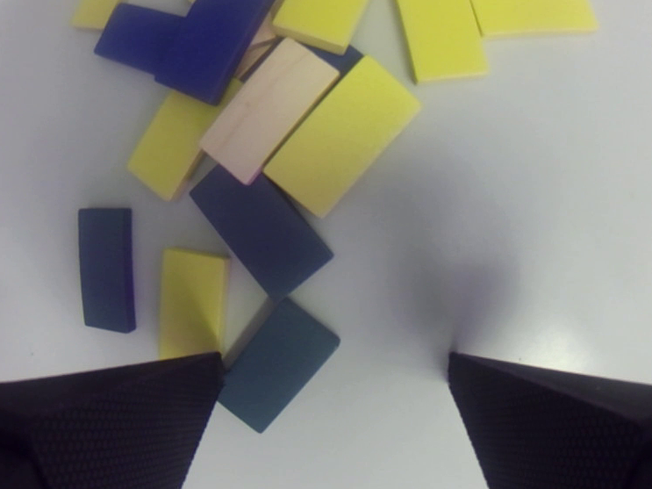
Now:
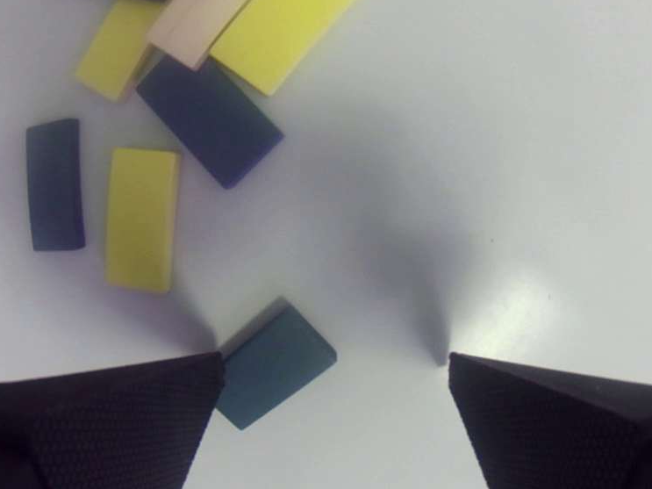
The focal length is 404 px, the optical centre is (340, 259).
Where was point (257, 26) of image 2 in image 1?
[311, 148]
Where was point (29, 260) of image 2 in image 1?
[79, 329]
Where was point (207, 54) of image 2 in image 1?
[260, 172]
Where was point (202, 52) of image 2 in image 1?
[255, 169]
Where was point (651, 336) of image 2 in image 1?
out of view
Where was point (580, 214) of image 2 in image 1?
[605, 335]
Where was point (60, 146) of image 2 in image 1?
[111, 236]
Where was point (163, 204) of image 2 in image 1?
[215, 309]
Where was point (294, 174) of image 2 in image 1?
[340, 293]
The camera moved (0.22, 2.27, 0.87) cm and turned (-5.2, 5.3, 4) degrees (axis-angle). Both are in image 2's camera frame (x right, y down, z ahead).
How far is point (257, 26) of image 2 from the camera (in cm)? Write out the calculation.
Same point in image 1: (311, 148)
Lens distortion: too large to triangulate
Depth by eye ~ 8.9 cm
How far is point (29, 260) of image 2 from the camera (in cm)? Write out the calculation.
Same point in image 1: (79, 329)
Lens distortion: too large to triangulate
Depth by eye ~ 11.3 cm
